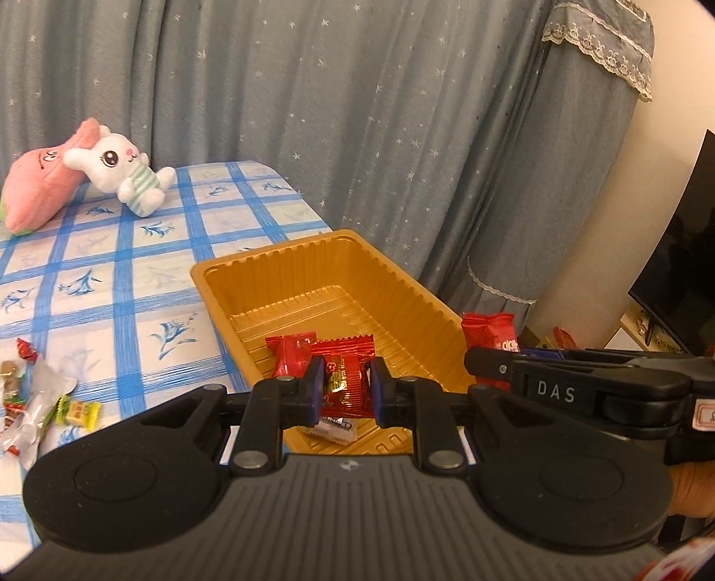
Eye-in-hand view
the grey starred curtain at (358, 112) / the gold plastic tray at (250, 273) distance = 71.8 cm
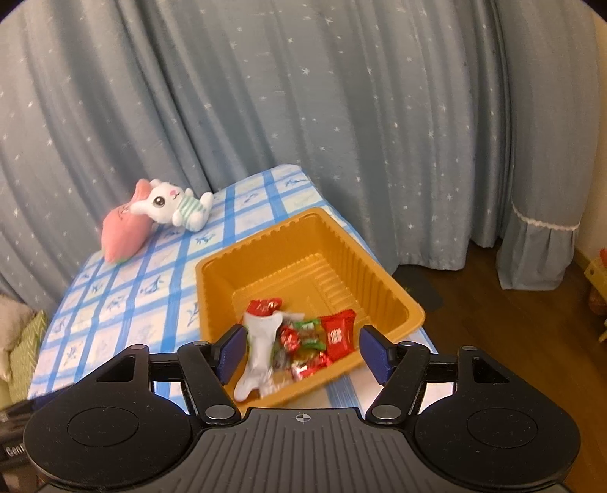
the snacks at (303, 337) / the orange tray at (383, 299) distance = 9.6 cm
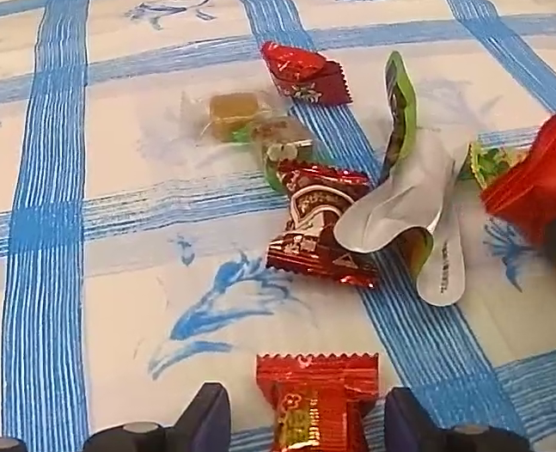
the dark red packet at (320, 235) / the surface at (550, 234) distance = 6.9 cm
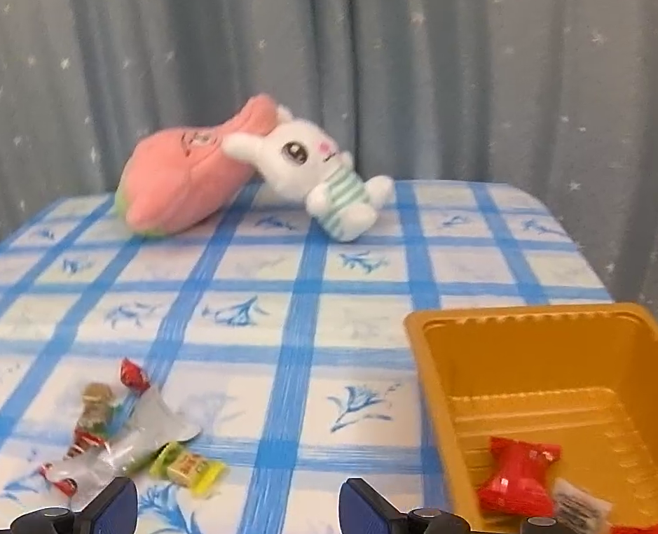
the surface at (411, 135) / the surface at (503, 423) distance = 53.4 cm
